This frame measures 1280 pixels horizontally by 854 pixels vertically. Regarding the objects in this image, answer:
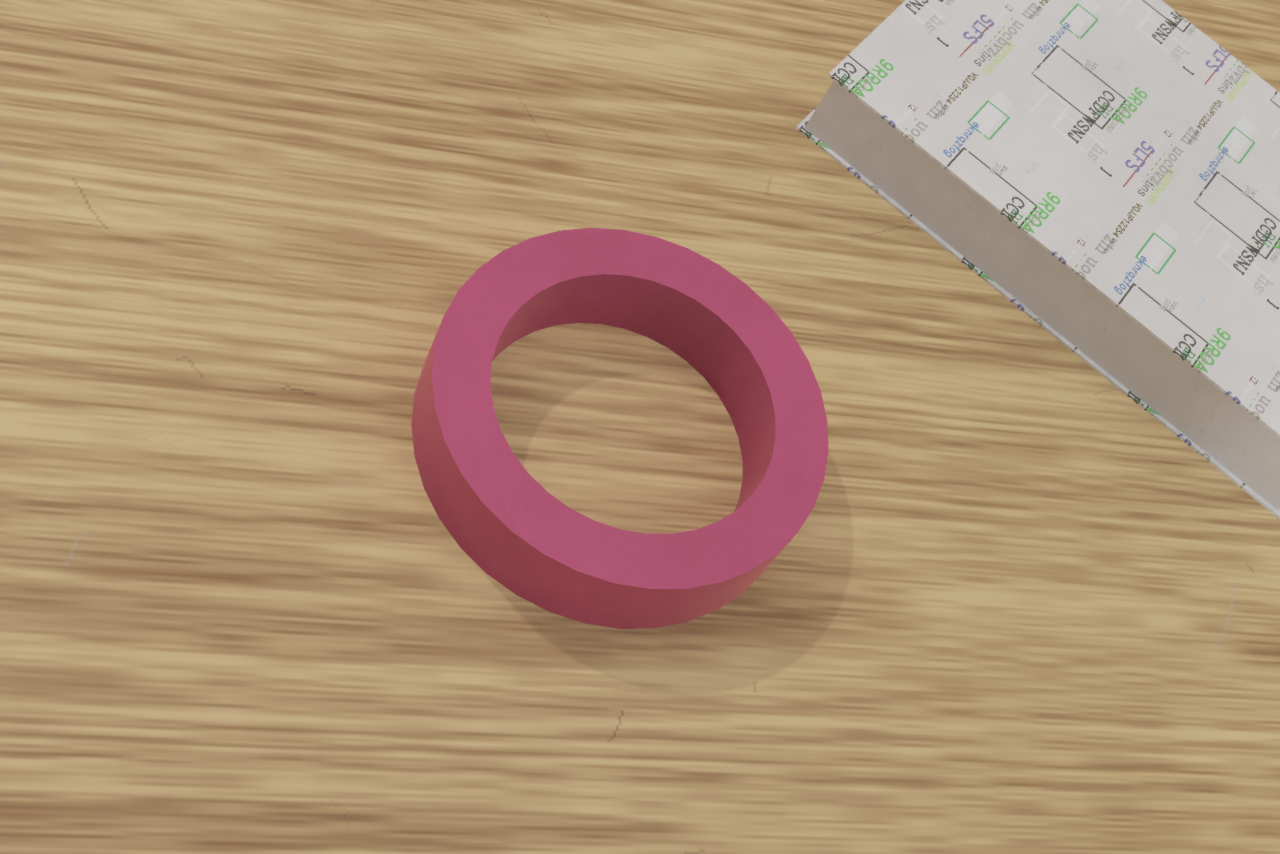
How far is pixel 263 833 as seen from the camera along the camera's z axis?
400 millimetres

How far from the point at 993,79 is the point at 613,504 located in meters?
0.193

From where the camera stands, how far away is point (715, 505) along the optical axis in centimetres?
48.0

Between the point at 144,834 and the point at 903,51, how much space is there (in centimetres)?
31.9

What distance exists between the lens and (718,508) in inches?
18.90

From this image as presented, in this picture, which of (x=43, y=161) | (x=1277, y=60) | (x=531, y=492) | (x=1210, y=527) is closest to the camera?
(x=531, y=492)

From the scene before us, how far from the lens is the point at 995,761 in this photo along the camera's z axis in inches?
18.44

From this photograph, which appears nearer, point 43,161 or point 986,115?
point 43,161

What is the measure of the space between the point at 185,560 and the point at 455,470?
0.218 feet

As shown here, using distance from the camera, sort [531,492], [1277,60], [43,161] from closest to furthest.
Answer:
[531,492] → [43,161] → [1277,60]

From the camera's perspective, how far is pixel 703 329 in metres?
0.488

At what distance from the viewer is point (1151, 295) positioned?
533mm

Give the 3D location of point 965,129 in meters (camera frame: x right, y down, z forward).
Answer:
(0.098, -0.089, 0.543)

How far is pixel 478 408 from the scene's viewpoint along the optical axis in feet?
1.454

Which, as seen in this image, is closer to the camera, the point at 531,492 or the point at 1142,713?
the point at 531,492

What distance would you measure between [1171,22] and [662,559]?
28.7 centimetres

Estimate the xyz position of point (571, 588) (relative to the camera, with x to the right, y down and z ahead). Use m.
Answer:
(-0.017, 0.039, 0.437)

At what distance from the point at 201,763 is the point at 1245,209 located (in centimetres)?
35.9

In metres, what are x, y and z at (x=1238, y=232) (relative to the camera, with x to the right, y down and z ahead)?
(0.185, -0.060, 0.559)

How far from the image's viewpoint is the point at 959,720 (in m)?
0.471

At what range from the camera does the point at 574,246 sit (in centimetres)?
47.7

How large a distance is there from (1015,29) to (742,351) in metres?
0.167

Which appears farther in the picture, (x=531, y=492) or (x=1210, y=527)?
(x=1210, y=527)
